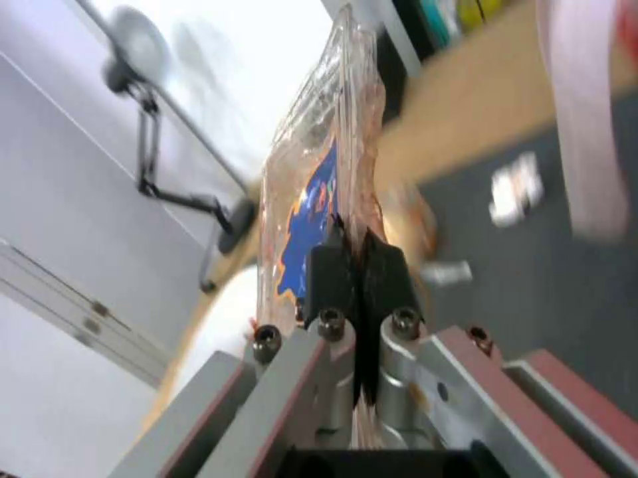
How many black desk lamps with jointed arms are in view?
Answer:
Just one
When you look at this picture and think about how far things are from the camera, which would you say is nearer, the spot at 120,218 or the spot at 330,146?
Answer:
The spot at 330,146
Estimate how far the spot seen at 319,172 lies from the spot at 516,116 in the physical scene. Round it. Say it as you would aloud.
Answer:
Thirty-eight centimetres
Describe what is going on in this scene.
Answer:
A mechanical gripper is holding up a clear plastic package with a blue and orange label. Behind it is a tilted view of a wood-toned tabletop with a dark mat and some small blurry items, next to white walls and a black jointed lamp.
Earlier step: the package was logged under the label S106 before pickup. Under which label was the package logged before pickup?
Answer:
The package was logged under the label S106.
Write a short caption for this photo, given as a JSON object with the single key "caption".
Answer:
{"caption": "A gripper holding a clear plastic package above a tabletop"}
